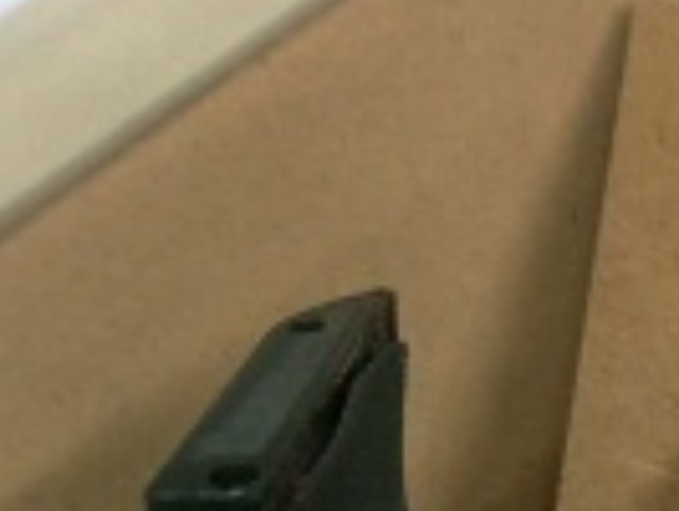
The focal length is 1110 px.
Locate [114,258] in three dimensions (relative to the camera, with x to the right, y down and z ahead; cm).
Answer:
(-2.8, 0.1, 15.3)

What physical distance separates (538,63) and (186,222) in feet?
0.174

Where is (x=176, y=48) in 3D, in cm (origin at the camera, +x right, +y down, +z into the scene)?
(-2.1, -2.7, 16.0)

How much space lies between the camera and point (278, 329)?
95 mm

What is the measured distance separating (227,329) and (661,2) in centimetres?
7.5

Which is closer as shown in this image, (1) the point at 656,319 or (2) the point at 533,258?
(1) the point at 656,319

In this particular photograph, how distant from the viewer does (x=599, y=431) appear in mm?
98

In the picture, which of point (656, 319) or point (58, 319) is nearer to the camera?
point (656, 319)

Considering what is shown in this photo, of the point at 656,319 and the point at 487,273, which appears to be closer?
the point at 656,319

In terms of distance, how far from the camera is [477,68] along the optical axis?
0.159m

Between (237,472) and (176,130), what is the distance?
9.2 centimetres

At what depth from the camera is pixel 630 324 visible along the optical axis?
10.8 cm

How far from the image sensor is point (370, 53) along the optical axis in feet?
0.528

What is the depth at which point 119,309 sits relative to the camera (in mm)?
150

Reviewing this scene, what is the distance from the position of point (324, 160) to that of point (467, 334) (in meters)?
0.031

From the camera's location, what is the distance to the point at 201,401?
0.145m

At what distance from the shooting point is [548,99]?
0.156 metres

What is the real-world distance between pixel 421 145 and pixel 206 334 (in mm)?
38

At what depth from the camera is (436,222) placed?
0.497ft

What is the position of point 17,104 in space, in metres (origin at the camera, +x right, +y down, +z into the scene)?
(-0.040, -0.019, 0.158)

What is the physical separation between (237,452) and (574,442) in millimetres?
36
